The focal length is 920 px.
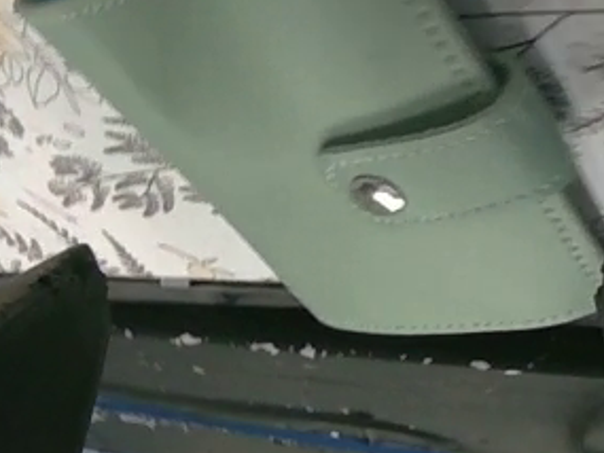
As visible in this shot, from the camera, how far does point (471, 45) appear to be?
5.37 inches

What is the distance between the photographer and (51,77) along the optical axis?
0.679ft

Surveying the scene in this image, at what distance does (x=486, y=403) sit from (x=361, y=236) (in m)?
0.10

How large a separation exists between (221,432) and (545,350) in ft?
0.57

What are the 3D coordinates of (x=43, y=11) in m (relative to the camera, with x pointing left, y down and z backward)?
(0.043, -0.036, -0.154)

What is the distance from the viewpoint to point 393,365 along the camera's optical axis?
0.850 feet

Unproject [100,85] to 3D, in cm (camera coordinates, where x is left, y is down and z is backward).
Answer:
(3.6, -2.6, -16.6)

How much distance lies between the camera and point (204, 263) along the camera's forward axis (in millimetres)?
256

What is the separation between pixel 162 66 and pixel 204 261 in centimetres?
10.6

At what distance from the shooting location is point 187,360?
0.33m

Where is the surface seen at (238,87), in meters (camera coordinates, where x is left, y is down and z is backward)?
(0.010, -0.023, -0.153)

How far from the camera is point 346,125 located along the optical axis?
0.15 meters

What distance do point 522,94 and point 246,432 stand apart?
24.0cm

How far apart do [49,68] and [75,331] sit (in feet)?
0.30

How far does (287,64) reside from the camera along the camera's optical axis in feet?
0.48

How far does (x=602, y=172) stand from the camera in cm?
15.9

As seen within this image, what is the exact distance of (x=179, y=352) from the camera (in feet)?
1.05
